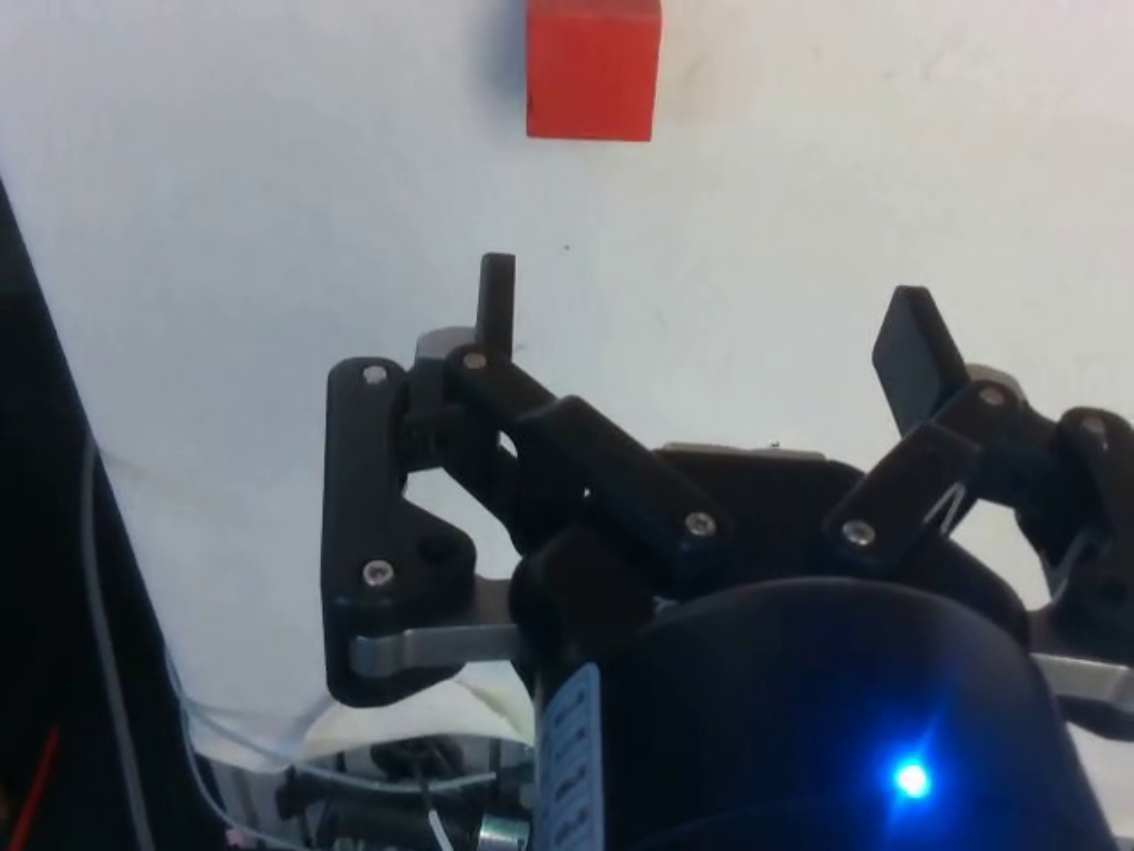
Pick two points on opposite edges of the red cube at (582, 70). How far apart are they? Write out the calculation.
Actual size ≈ 5.0 cm
Opposite edges: (523, 70), (658, 70)
Size in pixels = 658 − 523 = 135 px
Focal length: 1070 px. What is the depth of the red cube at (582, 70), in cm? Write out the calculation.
Depth = focal length × actual size / size in pixels = 1070 × 5.0 / 135 = 39.6 cm
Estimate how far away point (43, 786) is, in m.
1.000
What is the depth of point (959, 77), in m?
0.459
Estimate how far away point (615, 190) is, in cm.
49.7
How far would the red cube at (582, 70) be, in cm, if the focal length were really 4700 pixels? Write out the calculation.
Depth = focal length × actual size / size in pixels = 4700 × 5.0 / 135 = 174.1 cm
